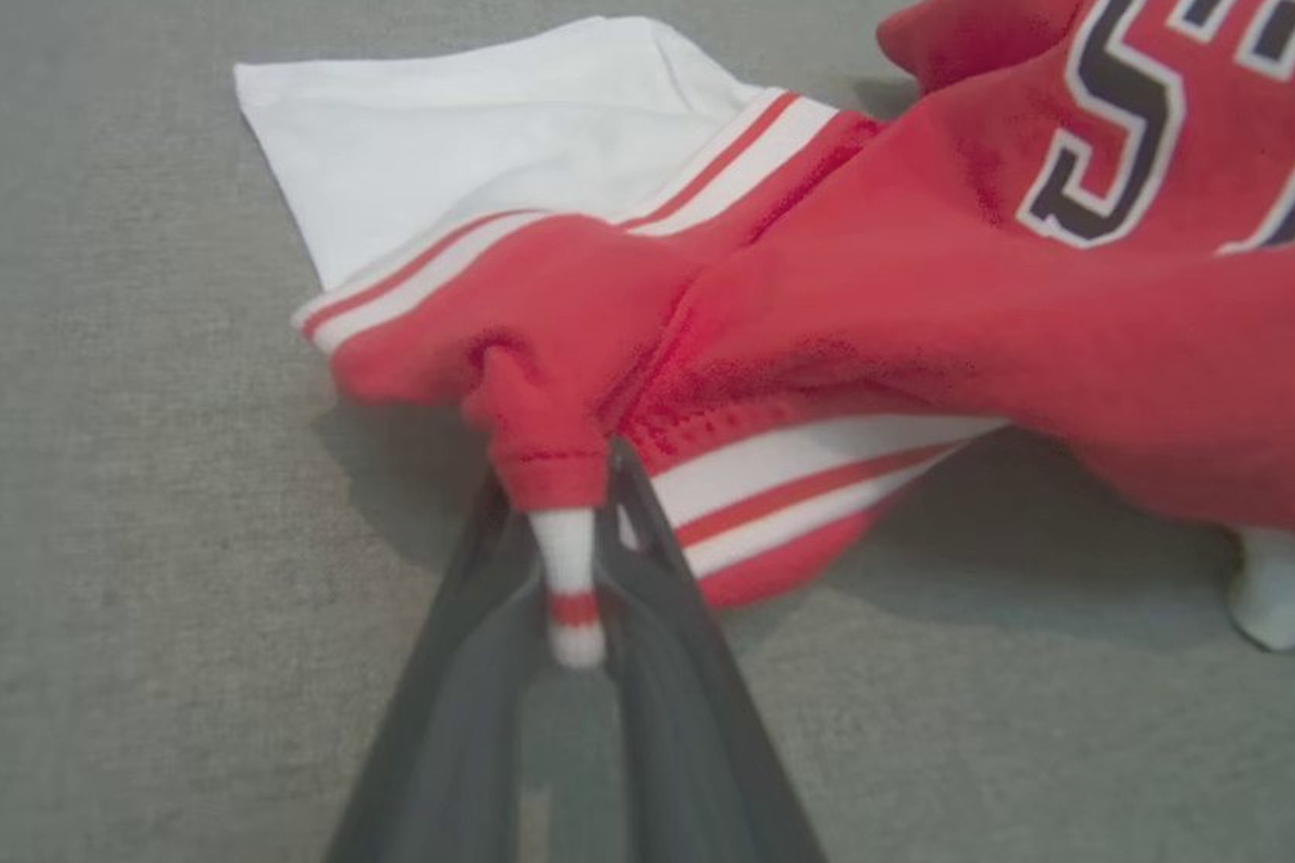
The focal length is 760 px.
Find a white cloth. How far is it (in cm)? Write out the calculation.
Location: (551, 120)
Endpoints: (276, 177), (739, 114)
Span in pixels = √((739 − 276)² + (177 − 114)²) = 467 px
Actual span ≈ 11.9 cm
Depth = focal length × actual span / span in pixels = 760 × 11.9 / 467 = 19.4 cm
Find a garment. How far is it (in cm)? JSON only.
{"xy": [1221, 329], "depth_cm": 9.3}
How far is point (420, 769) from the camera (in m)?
0.061
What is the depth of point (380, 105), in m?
0.189
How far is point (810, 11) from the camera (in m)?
0.271
